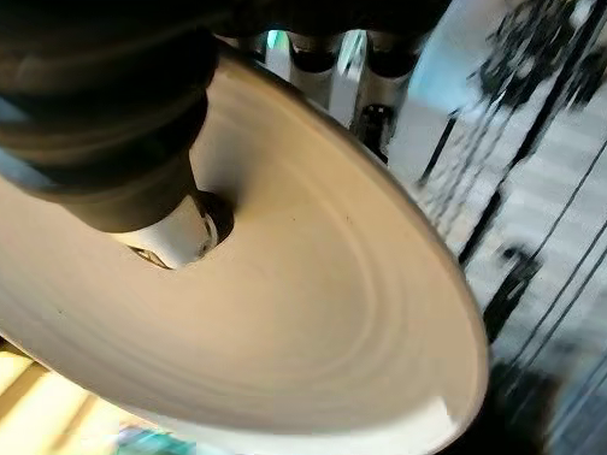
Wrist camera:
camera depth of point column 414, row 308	11.2 cm
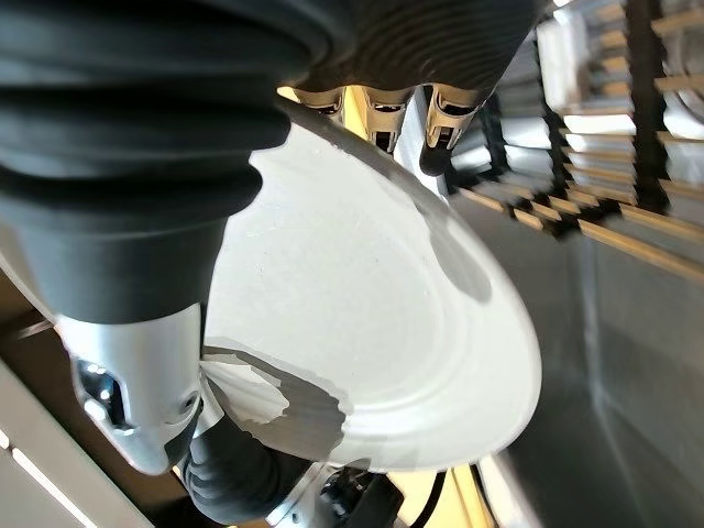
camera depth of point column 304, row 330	18.0 cm
